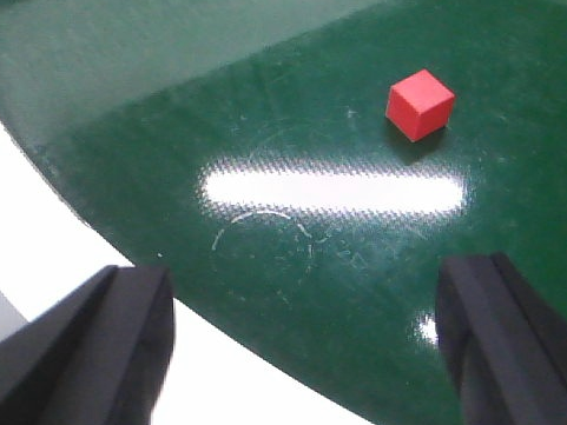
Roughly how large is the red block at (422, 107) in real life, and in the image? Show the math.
Real span ≈ 5.1 cm
Opposite edges: (397, 83), (443, 126)
Span in pixels = √((443 − 397)² + (126 − 83)²) = 63 px
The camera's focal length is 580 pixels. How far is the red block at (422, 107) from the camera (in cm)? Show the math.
Distance from the camera = focal length × real span ÷ span in pixels = 580 × 5.1 ÷ 63 = 47.0 cm
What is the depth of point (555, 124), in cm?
46.6
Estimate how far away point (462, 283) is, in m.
0.10
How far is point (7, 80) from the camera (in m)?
0.49
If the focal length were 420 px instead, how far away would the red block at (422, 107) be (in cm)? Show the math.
Distance from the camera = focal length × real span ÷ span in pixels = 420 × 5.1 ÷ 63 = 34.0 cm
